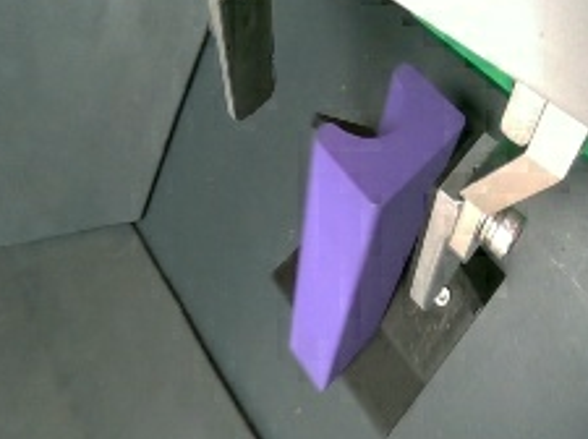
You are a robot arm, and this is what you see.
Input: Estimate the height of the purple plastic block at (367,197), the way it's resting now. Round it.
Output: Its top is 14 centimetres up.
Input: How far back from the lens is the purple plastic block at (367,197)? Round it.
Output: Maybe 15 centimetres.
